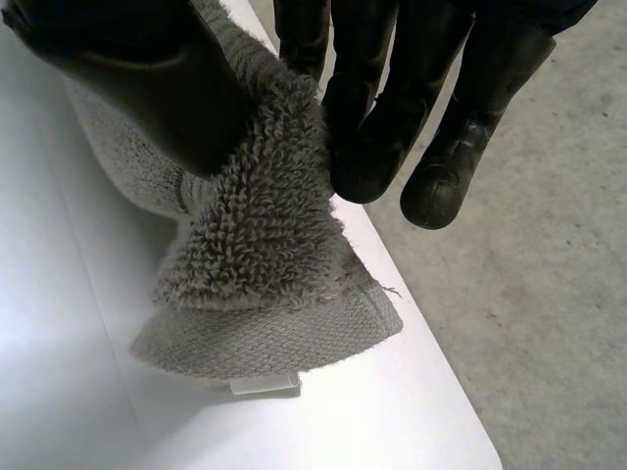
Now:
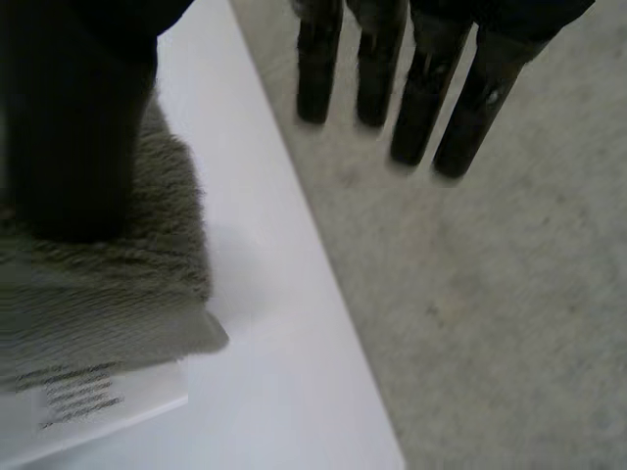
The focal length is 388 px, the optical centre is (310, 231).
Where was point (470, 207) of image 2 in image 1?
[509, 236]
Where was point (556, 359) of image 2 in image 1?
[593, 344]
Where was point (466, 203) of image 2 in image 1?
[506, 234]
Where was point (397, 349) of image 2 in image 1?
[468, 347]
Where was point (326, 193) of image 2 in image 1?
[398, 235]
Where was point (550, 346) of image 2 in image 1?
[586, 334]
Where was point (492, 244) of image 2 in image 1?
[530, 262]
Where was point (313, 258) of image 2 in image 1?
[395, 285]
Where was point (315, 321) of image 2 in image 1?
[405, 332]
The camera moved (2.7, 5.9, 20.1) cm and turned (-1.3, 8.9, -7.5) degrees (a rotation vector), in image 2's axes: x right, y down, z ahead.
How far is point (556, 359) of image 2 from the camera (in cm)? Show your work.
Match in image 1: (593, 344)
Lens distortion: small
With the camera's turn undone = (593, 344) rotated by (1.3, -8.9, 7.5) degrees = (494, 354)
Parallax in x = 494 - 556 = -62 px
Pixels from centre = 494 - 310 = 184 px
Depth = (focal length × move right - pixels from centre × move ahead) / parallax = (388 × 2.7 - 184 × 20.1) / (-62) = (1047.6 - 3698.4) / (-62) = -2650.8 / (-62) = 42.8 cm
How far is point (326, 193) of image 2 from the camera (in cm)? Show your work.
Match in image 1: (398, 235)
Lens distortion: small
With the camera's turn undone = (398, 235) rotated by (1.3, -8.9, 7.5) degrees = (336, 234)
Parallax in y = 234 - 193 = 41 px
Pixels from centre = 234 - 231 = 3 px
Depth = (focal length × move down - pixels from centre × move ahead) / parallax = (388 × 5.9 - 3 × 20.1) / 41 = (2289.2 - 60.3) / 41 = 2228.9 / 41 = 54.4 cm
